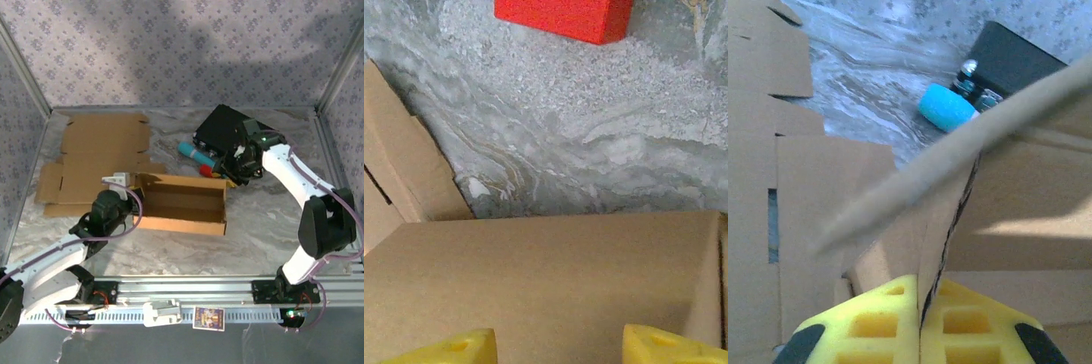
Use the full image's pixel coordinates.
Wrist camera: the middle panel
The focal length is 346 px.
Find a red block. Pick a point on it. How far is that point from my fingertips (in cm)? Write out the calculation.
Where the fingertips would meet: pixel (559, 343), depth ≈ 9.3 cm
Red block: pixel (563, 16), depth ≈ 15.2 cm
Forward = object depth - fingertip depth = 15.2 - 9.3 = 5.9 cm
Right of the fingertips ≈ 0.2 cm
Down from the fingertips ≈ -12.3 cm
Total distance = √(forward² + right² + down²) = √(5.9² + 0.2² + (-12.3)²) = 13.6 cm
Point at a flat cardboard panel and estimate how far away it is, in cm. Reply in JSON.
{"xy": [555, 274], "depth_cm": 16.0}
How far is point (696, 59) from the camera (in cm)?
16.0
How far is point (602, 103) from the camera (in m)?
0.194
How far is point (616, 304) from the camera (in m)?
0.133
